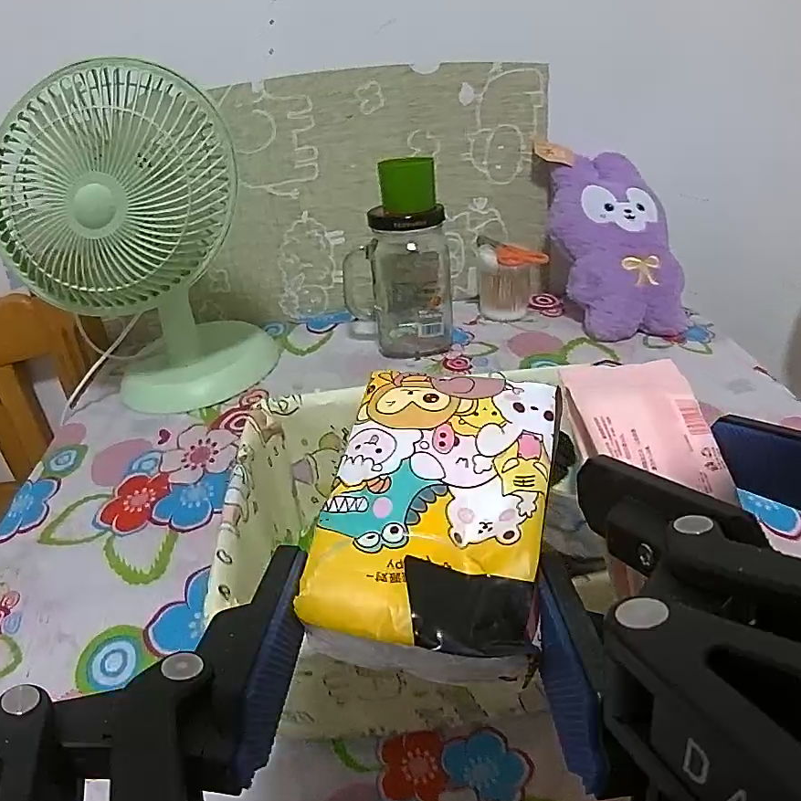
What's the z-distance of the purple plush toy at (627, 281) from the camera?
0.53 m
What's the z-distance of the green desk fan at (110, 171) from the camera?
0.33 m
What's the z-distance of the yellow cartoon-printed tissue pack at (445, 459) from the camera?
0.12 m
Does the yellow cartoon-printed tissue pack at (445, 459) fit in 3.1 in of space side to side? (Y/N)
Y
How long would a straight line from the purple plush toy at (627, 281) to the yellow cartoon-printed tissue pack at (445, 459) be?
0.48 m
